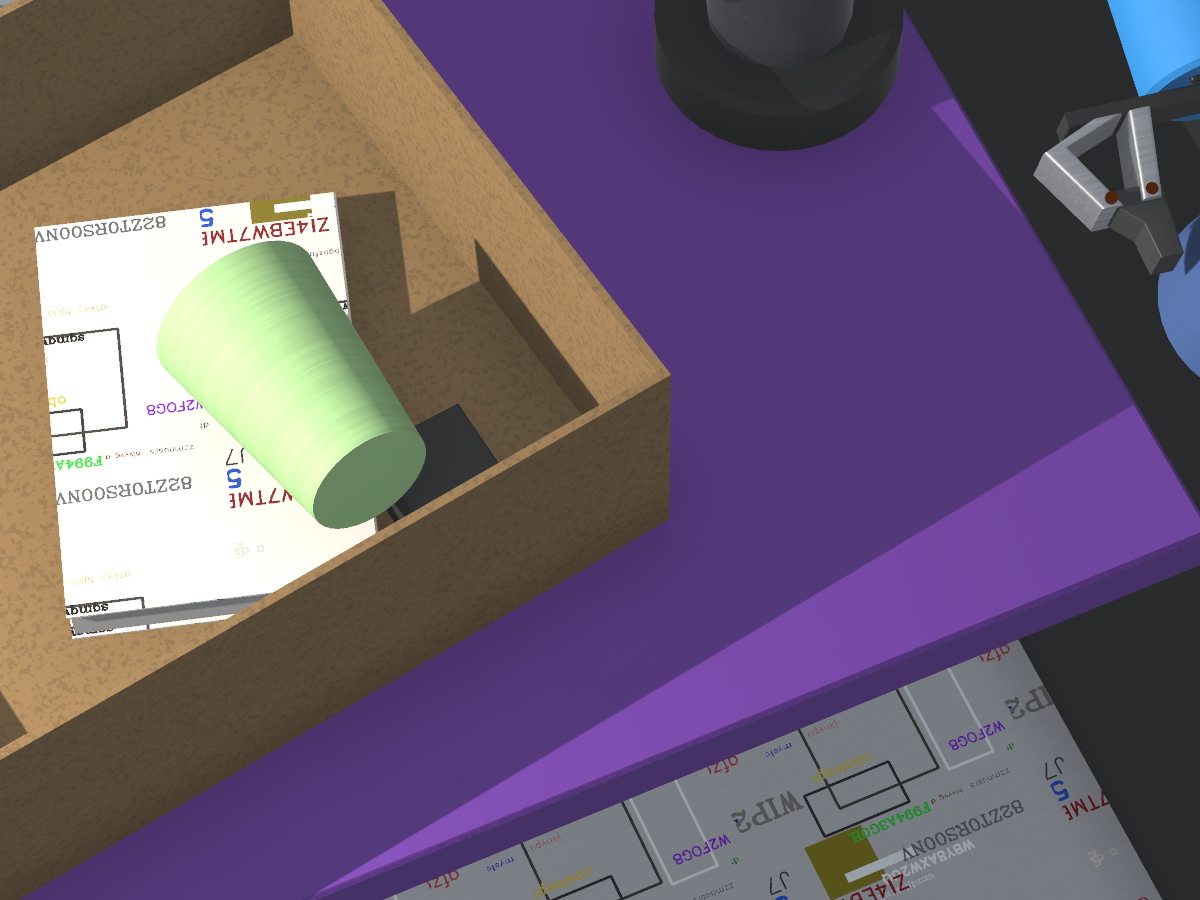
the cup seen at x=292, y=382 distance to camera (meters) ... 1.64
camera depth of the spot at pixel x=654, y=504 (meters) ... 1.70
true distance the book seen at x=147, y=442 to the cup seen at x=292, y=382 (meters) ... 0.10
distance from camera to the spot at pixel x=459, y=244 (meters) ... 1.77
